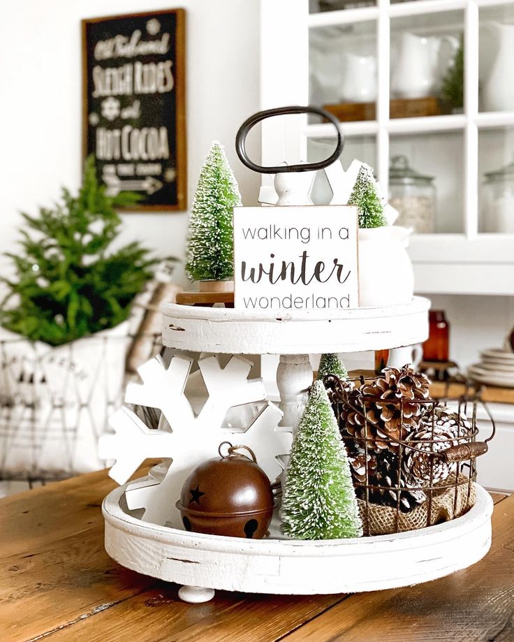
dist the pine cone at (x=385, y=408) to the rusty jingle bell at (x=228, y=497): 17.6 cm
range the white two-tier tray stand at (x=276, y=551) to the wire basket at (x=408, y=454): 17.1 cm
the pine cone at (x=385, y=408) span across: 6.5 cm
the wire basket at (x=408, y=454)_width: 15.7 cm
